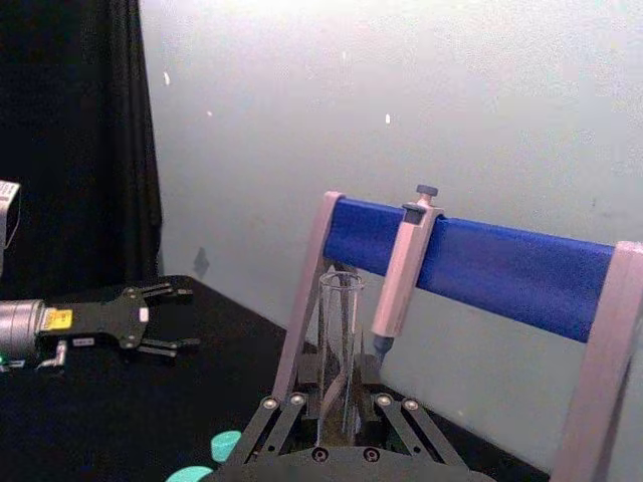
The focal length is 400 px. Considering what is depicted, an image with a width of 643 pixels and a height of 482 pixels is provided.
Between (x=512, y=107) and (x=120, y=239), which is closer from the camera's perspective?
(x=512, y=107)

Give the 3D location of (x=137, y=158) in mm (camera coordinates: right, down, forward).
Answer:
(-446, -204, 966)

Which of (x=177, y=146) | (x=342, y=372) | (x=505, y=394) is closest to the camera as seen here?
(x=342, y=372)

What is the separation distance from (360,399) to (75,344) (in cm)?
36.2

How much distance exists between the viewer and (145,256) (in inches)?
39.99

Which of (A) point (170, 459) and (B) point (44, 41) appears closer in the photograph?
(A) point (170, 459)

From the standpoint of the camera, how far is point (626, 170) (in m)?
0.341

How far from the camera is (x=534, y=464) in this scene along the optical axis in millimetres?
432

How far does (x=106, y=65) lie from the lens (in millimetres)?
912

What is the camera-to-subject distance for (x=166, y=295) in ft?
1.526

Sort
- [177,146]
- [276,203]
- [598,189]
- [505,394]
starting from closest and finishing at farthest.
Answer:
[598,189]
[505,394]
[276,203]
[177,146]

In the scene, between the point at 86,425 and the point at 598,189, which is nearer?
the point at 598,189

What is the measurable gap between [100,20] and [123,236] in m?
0.499

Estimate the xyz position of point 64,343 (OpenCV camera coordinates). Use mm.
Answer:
(-246, 100, 380)

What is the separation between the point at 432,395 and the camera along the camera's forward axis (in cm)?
51.4

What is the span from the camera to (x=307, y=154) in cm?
61.8

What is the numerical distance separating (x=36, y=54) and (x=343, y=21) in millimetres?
693

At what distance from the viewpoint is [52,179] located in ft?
2.887

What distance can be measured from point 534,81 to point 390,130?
0.173 metres

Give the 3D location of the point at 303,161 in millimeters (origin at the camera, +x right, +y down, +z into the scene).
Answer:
(-24, -127, 626)

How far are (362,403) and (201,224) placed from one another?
0.800 meters

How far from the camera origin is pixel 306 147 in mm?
618

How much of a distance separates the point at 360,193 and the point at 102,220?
2.362 ft
